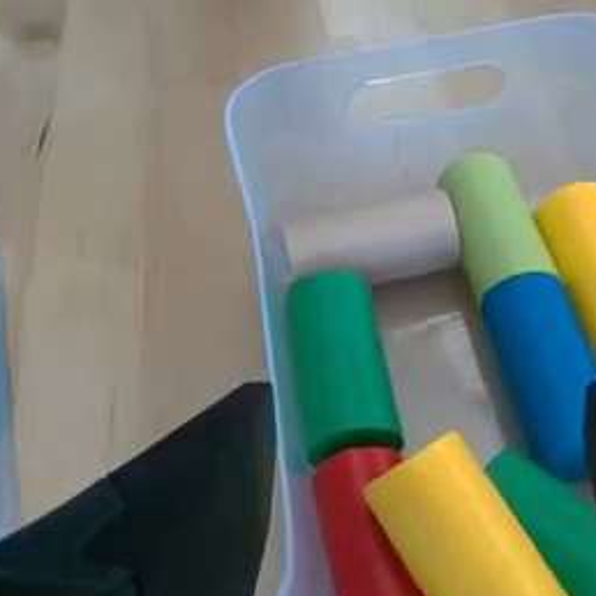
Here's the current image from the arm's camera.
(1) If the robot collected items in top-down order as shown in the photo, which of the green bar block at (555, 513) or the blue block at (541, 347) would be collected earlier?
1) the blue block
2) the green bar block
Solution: 1) the blue block
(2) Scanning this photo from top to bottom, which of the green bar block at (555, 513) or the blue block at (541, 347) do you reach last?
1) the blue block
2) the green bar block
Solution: 2) the green bar block
